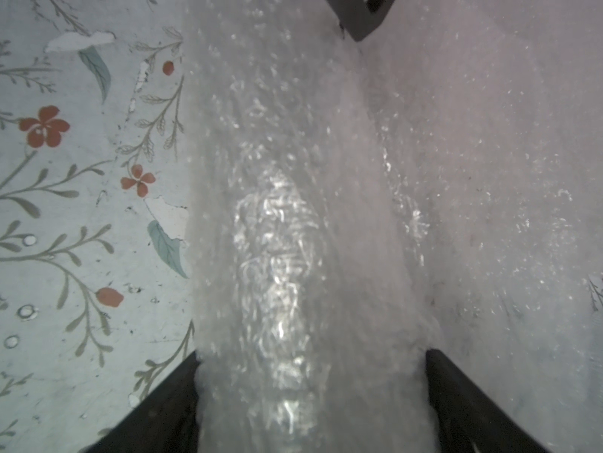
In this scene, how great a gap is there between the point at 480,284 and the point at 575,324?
10.2cm

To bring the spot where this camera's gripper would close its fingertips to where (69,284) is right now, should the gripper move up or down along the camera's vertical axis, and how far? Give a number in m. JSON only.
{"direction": "up", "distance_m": 0.024}

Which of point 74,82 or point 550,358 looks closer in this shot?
point 74,82

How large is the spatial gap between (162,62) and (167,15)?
0.093 ft

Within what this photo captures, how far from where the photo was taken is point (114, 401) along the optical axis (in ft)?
0.406

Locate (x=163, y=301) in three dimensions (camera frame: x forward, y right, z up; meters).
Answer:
(0.133, -0.069, -0.035)

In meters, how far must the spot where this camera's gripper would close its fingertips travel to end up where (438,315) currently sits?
0.113

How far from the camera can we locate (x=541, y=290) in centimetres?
19.1

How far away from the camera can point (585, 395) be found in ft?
0.617

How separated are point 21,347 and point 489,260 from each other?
0.273m

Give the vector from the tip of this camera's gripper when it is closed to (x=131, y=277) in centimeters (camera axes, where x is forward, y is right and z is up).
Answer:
(3.5, -9.0, 2.6)

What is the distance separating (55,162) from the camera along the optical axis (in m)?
0.130

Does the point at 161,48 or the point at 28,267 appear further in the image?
the point at 161,48

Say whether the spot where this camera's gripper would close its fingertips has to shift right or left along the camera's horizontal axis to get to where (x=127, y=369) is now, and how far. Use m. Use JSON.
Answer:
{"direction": "left", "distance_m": 0.089}

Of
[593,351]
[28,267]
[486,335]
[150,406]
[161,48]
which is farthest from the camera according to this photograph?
[593,351]

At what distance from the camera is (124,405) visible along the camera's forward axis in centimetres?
12.5

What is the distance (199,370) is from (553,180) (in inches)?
11.72

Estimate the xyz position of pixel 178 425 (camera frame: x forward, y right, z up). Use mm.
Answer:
(79, -37, -56)

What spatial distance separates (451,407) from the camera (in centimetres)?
7.5

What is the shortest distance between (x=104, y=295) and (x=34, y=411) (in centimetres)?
4.9

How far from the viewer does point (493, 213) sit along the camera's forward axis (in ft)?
0.619

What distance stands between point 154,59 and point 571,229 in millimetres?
337

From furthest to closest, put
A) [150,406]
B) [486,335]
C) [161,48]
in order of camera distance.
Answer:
[486,335] > [161,48] > [150,406]

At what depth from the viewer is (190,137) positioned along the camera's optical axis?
0.475 feet

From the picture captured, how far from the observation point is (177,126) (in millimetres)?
144

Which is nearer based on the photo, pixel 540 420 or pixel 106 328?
pixel 106 328

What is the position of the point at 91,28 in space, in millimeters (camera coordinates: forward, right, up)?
(141, -112, 99)
